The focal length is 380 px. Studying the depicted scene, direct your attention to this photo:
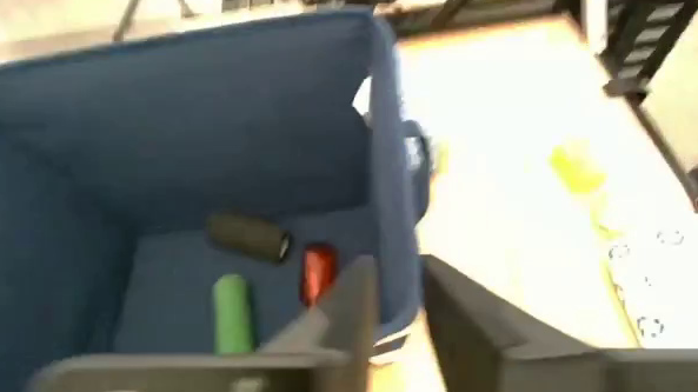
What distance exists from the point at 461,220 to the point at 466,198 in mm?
35

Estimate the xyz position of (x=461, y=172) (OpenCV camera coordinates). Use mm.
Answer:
(156, -32, 523)

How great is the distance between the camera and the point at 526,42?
0.651 metres

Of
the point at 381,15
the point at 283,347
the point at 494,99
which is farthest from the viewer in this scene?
the point at 381,15

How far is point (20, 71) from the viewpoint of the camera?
330 mm

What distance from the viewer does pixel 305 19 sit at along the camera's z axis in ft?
1.039

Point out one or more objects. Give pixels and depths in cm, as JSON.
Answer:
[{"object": "red-white tube", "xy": [317, 273], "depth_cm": 41.5}, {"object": "dark cylinder", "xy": [248, 234], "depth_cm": 45.9}]

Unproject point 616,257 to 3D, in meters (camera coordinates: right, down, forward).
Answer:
(0.291, 0.067, 0.404)

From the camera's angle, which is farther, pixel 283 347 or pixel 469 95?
pixel 469 95

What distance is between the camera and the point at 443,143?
0.529 m

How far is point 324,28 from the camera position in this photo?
31.9cm

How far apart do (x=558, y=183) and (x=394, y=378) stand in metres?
0.323

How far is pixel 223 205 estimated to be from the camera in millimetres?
478

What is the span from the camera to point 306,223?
0.499 metres

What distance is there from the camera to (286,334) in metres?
0.063

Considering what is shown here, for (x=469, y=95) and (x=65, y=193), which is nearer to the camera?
(x=65, y=193)

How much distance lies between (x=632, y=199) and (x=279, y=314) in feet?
1.489

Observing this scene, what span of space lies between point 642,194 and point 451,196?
23.4 cm
